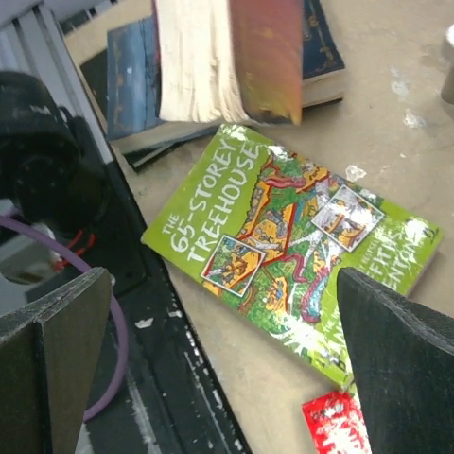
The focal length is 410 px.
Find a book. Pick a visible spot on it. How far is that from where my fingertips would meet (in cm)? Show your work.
Where the fingertips would meet: pixel (222, 275), depth ≈ 15.0 cm
Book: pixel (265, 222), depth ≈ 32.3 cm
Ahead = object depth − fingertip depth = 32.3 − 15.0 = 17.3 cm
Right of the fingertips ≈ 3.1 cm
Down from the fingertips ≈ -2.4 cm
Straight-line distance = √(ahead² + right² + down²) = √(17.3² + 3.1² + (-2.4)²) = 17.7 cm
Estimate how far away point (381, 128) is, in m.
0.352
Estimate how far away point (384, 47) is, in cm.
37.6
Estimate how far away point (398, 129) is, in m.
0.349
